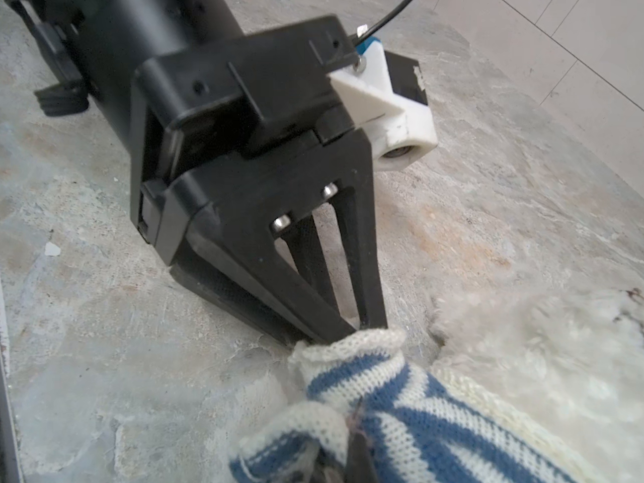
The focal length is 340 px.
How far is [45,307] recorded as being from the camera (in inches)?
6.30

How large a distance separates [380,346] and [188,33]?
117mm

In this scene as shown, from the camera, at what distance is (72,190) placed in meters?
0.201

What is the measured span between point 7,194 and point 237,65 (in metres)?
0.169

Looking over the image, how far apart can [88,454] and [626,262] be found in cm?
48.2

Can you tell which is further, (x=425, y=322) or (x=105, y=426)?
(x=425, y=322)

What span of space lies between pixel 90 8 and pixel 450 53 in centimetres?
58.5

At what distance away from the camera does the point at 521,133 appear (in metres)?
0.472

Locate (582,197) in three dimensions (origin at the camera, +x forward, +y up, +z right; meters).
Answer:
(0.414, 0.050, 0.328)

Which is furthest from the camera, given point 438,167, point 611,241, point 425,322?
point 611,241

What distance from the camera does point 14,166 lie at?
7.83 inches

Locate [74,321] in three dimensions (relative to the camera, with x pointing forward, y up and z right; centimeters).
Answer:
(16.0, -3.5, -11.4)

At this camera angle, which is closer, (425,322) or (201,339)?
(201,339)

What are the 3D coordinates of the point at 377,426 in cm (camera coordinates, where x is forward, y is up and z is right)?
(9.2, -4.8, 1.6)

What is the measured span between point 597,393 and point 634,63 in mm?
597

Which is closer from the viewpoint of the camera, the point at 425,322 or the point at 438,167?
the point at 425,322

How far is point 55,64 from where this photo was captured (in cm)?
11.9

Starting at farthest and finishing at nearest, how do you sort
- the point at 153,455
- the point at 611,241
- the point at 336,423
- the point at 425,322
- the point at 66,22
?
1. the point at 611,241
2. the point at 425,322
3. the point at 153,455
4. the point at 66,22
5. the point at 336,423

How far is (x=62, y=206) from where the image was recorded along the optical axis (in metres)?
0.193

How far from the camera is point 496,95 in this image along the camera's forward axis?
523 millimetres

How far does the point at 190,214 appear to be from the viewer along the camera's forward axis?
3.95 inches

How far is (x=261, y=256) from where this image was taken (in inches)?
4.20

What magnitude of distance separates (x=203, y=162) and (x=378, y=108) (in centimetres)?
8.3
